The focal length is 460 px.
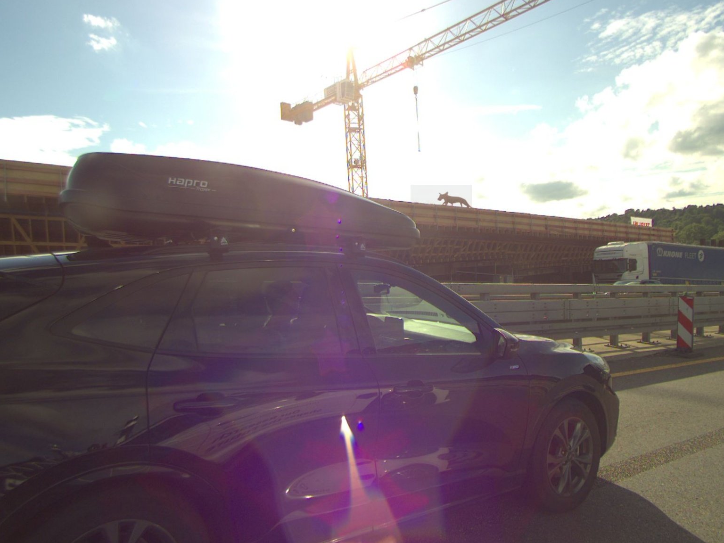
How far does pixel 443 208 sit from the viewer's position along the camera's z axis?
29.4 m

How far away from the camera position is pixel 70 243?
6.33ft

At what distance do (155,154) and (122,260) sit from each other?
1.83 ft

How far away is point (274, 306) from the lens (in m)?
2.13

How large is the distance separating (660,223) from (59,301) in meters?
51.5

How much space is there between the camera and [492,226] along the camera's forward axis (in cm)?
3190

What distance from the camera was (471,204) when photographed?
3081 cm

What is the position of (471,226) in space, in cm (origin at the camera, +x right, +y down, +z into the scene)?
(719, -290, 3107)

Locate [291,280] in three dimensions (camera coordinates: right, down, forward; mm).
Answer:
(-326, 40, 2119)

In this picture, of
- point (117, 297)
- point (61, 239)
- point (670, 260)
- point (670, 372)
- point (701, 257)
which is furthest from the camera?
point (701, 257)

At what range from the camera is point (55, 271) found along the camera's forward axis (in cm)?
175

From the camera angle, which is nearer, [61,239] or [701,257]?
[61,239]

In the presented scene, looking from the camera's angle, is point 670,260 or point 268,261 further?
point 670,260

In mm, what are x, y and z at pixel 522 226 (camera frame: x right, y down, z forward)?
(11243, -3064, 33343)

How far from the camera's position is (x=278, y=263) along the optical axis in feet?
7.25

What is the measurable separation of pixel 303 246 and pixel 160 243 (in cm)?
68

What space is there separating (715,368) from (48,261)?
9583mm

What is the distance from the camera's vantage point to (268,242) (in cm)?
252

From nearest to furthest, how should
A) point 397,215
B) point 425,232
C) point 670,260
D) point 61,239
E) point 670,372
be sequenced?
point 61,239 → point 670,372 → point 397,215 → point 425,232 → point 670,260

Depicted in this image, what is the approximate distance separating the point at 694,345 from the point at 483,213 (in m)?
21.4

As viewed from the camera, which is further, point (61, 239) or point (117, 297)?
point (61, 239)

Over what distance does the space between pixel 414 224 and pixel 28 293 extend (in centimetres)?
2730

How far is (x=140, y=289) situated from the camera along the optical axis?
1.96 m
